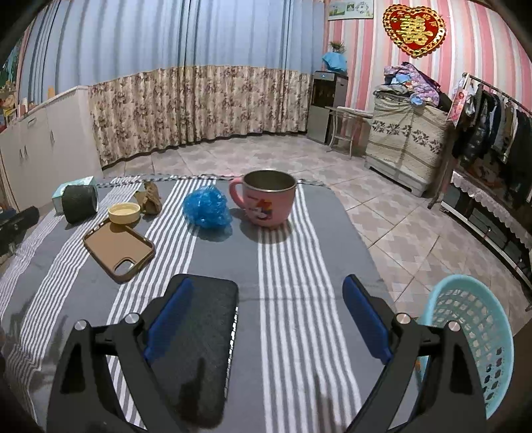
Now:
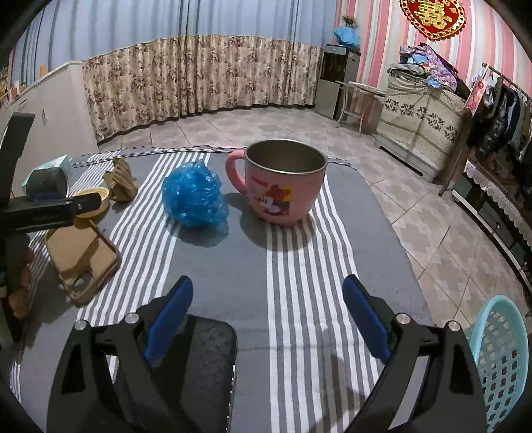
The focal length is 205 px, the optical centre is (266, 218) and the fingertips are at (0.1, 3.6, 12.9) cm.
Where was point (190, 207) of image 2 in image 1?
[207, 215]
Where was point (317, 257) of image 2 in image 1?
[293, 247]
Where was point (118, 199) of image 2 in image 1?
[147, 212]
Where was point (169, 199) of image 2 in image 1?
[192, 210]
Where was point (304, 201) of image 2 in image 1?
[282, 209]
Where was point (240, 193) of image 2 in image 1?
[240, 207]
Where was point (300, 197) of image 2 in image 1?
[279, 206]
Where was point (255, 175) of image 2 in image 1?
[249, 194]
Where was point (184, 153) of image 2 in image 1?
[196, 180]
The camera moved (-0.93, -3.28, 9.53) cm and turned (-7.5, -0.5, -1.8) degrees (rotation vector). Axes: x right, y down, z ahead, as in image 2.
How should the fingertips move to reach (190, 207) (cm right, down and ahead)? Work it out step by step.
In image 1: (207, 215)
Lens distortion: small
Corrected for the turn = (207, 215) rotated by (7.5, 0.5, 1.8) degrees = (209, 186)
Disparity in y = 186 − 207 = -21 px
Pixels from centre = 186 − 218 = -32 px
Depth = (focal length × move down − pixels from centre × move ahead) ÷ disparity = (205 × (-3.28) − (-32) × 9.53) ÷ (-21) = (-672.4 − (-304.96)) ÷ (-21) = -367.44 ÷ (-21) = 17.5 cm
Right of the camera ≈ -6.9 cm
Down from the camera ≈ -1.0 cm
Offset = (right, down, depth) − fingertips = (-6.9, -1.0, 17.5) − (0.1, 3.6, 12.9) = (-7.0, -4.6, 4.6) cm
Is that point where the fingertips would close? no
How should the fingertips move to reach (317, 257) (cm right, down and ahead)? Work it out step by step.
In image 1: (293, 247)
Lens distortion: small
Corrected for the turn = (293, 247) rotated by (7.5, 0.5, 1.8) degrees = (294, 221)
Disparity in y = 221 − 257 = -36 px
Pixels from centre = 221 − 218 = 3 px
Depth = (focal length × move down − pixels from centre × move ahead) ÷ disparity = (205 × (-3.28) − 3 × 9.53) ÷ (-36) = (-672.4 − 28.59) ÷ (-36) = -700.99 ÷ (-36) = 19.5 cm
Right of the camera ≈ 5.0 cm
Down from the camera ≈ 3.8 cm
Offset = (right, down, depth) − fingertips = (5.0, 3.8, 19.5) − (0.1, 3.6, 12.9) = (4.9, 0.2, 6.6) cm
Is that point where the fingertips would close? no
